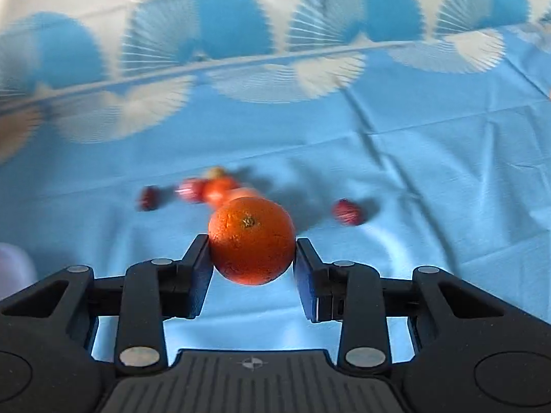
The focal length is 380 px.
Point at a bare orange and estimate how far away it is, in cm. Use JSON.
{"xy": [252, 241], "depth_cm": 12.4}
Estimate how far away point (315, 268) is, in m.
0.102
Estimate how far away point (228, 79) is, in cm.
63.8
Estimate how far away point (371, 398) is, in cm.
4.7
